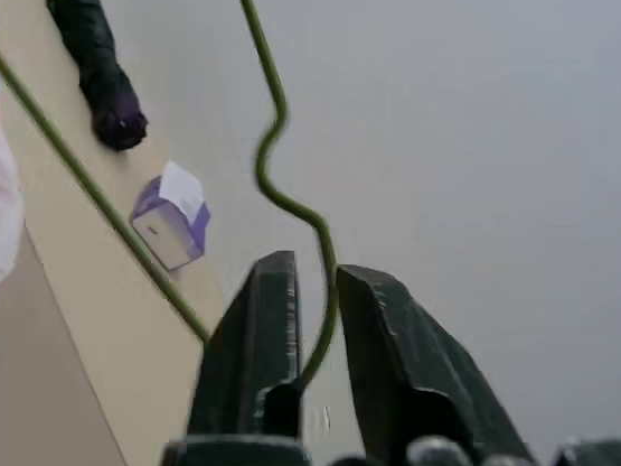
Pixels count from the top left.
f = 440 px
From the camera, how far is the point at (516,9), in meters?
The camera is 0.661m from the point at (516,9).
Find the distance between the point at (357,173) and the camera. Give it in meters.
0.699m or so.
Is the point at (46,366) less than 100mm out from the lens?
No
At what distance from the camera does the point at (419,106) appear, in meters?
Approximately 0.685m.
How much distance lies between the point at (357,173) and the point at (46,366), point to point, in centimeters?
Close to 50.4cm.
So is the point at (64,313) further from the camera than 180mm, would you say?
Yes
